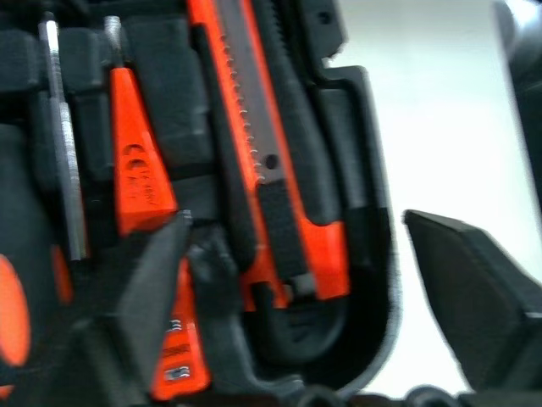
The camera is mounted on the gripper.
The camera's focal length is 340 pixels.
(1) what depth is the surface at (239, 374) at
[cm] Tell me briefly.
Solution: Somewhere near 9.8cm.
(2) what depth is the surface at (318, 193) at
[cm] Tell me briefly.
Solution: Somewhere near 10.4cm.
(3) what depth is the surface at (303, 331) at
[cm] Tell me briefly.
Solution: Somewhere near 10.8cm.
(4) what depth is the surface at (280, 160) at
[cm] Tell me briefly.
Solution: Somewhere near 10.7cm.
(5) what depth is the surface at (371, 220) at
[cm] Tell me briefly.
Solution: Somewhere near 10.6cm.
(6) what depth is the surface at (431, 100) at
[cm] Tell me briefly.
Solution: Somewhere near 14.3cm.
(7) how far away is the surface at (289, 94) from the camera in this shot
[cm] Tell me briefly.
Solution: 10.7cm.
